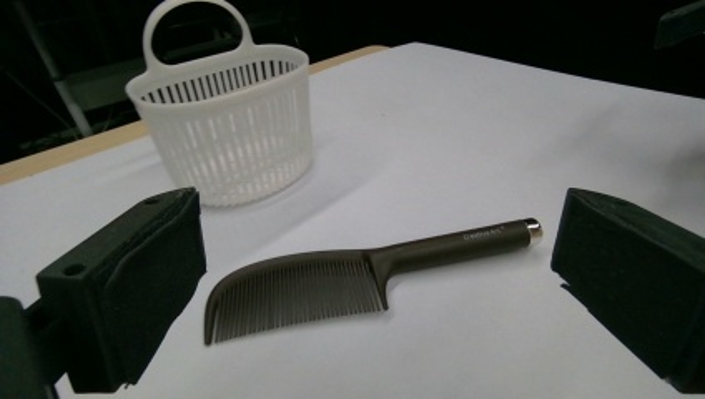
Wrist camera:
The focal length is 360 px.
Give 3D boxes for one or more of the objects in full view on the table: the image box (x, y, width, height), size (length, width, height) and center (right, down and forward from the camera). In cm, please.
1. black comb: [205, 219, 337, 127]; [21.4, 4.4, 2.0]; [1.8, 4.4, 22.7] cm

